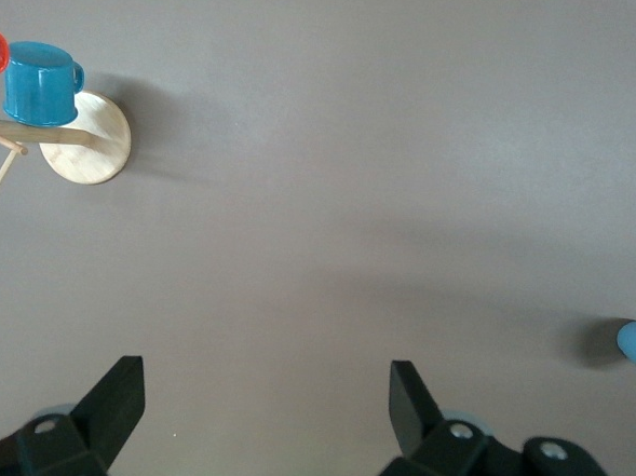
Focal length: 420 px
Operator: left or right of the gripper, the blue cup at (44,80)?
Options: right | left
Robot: left
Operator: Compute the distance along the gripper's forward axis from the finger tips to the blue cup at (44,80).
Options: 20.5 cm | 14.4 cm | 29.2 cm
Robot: 29.2 cm
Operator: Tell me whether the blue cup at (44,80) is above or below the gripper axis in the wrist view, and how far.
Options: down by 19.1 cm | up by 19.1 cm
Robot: up by 19.1 cm
